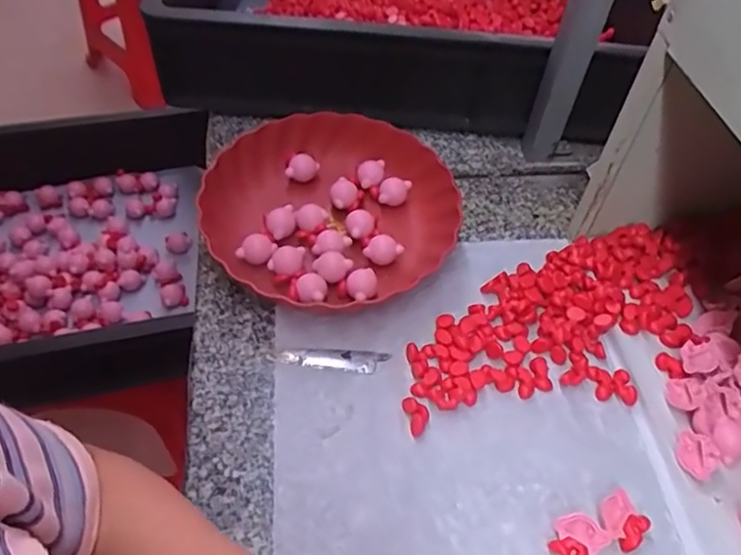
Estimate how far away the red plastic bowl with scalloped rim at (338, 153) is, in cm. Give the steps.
Edge pixels: (196, 205), (462, 205)
Actual size parallel to the image plane ≈ 26.2 cm
Apparent size = 462 - 196 = 266 px
Focal length ≈ 600 px
Depth = focal length · actual size / apparent size = 600 · 26.2 / 266 = 59.1 cm
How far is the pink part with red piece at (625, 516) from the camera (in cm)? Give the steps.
Edge pixels: (604, 499), (641, 543)
Actual size parallel to the image plane ≈ 4.2 cm
Apparent size = √((641 - 604)² + (543 - 499)²) = 57 px
Depth = focal length · actual size / apparent size = 600 · 4.2 / 57 = 44.2 cm
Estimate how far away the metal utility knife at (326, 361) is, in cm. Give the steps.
Edge pixels: (276, 354), (379, 363)
Actual size parallel to the image plane ≈ 8.9 cm
Apparent size = √((379 - 276)² + (363 - 354)²) = 103 px
Depth = focal length · actual size / apparent size = 600 · 8.9 / 103 = 51.8 cm
